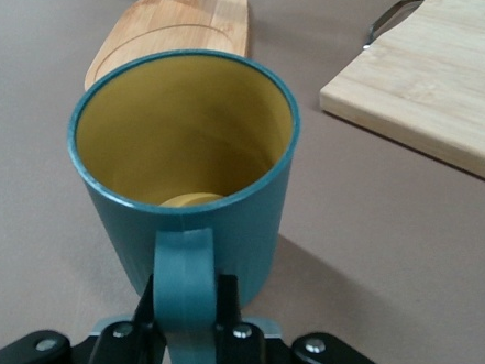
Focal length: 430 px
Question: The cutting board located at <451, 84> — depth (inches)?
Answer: The camera is separated from the cutting board located at <451, 84> by 10.4in.

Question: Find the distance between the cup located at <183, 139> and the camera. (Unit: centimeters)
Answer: Seen from the camera, the cup located at <183, 139> lies at a depth of 20.2cm.

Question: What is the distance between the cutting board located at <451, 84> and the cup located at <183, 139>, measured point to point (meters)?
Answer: The direct distance between the cutting board located at <451, 84> and the cup located at <183, 139> works out to 0.178m.

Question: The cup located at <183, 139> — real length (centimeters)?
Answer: The longest side of the cup located at <183, 139> is approximately 11.2cm.

